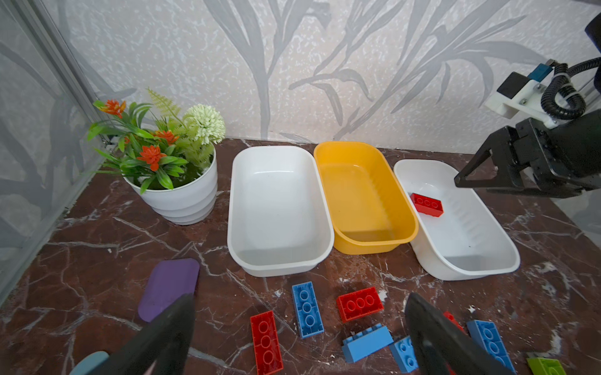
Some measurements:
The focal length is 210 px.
Question: As seen in the frame, on which horizontal side of the fingertips is the yellow tub located at [374, 220]?
Answer: right

Question: Which 3D move takes the blue brick located at [360, 345] to the red lego located at [268, 356], stated as camera left/right, up/down and forward/back distances?
Answer: 4.8 inches left; 0.2 inches down; 0.3 inches back

Question: Horizontally, relative to the blue brick located at [360, 345], is the flower pot located at [184, 205] left or right in the picture?
Answer: left

Question: The blue brick located at [360, 345] is fixed. To meet it, should the yellow tub located at [374, 220] go farther from the camera or closer to the camera? Reply with one of those two words.
Answer: closer

Question: moving the gripper 10 inches forward: do the fingertips end up short of the flower pot located at [184, 205]? Return a boolean.
Answer: false

